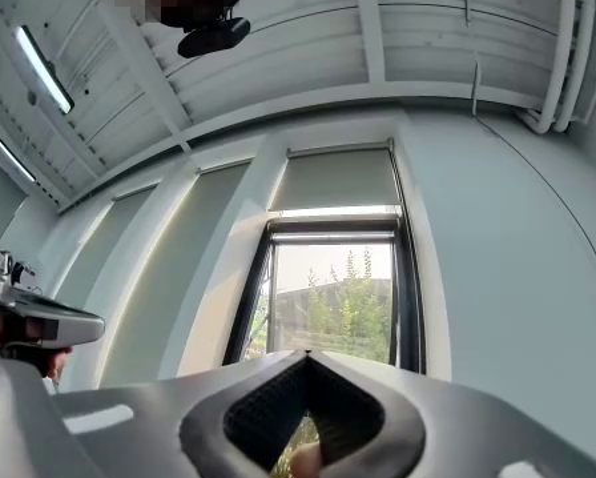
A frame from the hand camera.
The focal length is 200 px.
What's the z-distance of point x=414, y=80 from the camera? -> About 98.8 cm.
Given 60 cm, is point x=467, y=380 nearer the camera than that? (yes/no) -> Yes.
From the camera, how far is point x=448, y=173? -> About 71.3 cm.
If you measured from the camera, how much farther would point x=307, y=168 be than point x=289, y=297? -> About 24.5 cm.
